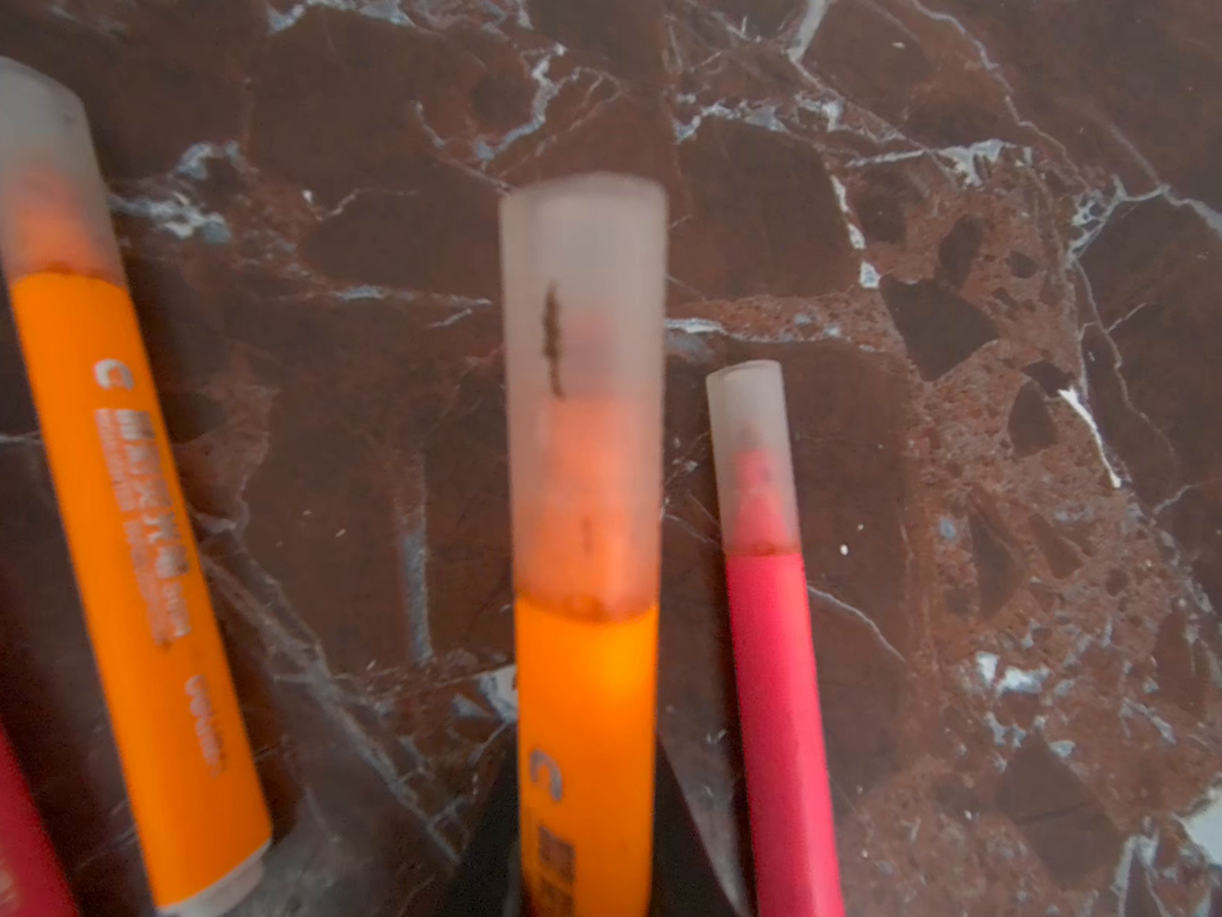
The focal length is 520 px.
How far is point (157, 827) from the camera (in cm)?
7.6
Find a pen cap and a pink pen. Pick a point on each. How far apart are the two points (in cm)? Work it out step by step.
Pen cap: at (23, 112), depth ≈ 8.7 cm
Pink pen: at (792, 826), depth ≈ 9.3 cm
Offset in the image plane ≈ 17.7 cm
Depth offset = 9.3 - 8.7 = 0.6 cm
Distance = sqrt(offset in the image plane^2 + depth offset^2) = sqrt(17.7^2 + 0.6^2) = 17.7 cm
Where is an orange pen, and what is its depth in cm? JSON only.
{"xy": [196, 797], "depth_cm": 7.8}
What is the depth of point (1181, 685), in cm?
12.6
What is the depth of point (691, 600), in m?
0.108
